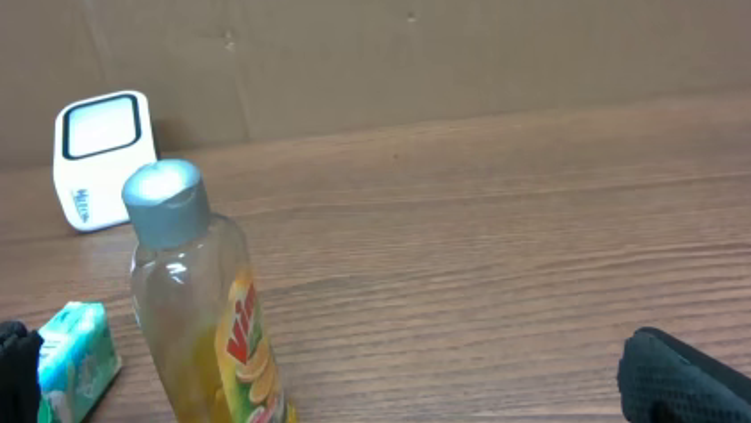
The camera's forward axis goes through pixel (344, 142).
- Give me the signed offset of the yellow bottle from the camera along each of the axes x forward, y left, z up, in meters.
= (0.228, 0.060, -0.054)
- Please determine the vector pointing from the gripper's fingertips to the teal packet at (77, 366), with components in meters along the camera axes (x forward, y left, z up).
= (0.225, 0.149, -0.090)
